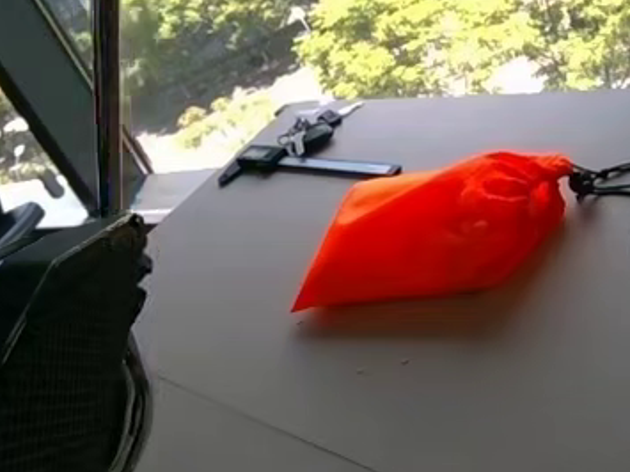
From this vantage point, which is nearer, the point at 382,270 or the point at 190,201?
the point at 382,270

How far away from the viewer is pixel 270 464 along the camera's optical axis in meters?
0.438

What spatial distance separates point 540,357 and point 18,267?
0.381 meters

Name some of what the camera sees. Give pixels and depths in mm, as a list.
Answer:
- orange bag (446,228): 461 mm

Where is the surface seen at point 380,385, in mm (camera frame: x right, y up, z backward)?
(42, -94, -450)

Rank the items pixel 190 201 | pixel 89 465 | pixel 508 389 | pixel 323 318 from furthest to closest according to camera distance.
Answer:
pixel 190 201, pixel 323 318, pixel 508 389, pixel 89 465

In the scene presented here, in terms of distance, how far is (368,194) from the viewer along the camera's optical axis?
53.8 centimetres

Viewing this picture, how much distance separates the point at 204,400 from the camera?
50.9cm

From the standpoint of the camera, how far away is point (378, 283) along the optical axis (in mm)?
492

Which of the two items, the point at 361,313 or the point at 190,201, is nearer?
the point at 361,313

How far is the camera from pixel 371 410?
0.438m

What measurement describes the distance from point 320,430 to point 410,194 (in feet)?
0.545

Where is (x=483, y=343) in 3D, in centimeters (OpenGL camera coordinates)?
(10.5, -6.6, -44.1)

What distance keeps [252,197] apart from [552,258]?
354 mm

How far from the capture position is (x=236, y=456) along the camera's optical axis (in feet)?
1.491

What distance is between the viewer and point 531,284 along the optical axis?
0.462 meters

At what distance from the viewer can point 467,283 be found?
464mm

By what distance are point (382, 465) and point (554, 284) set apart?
0.523ft
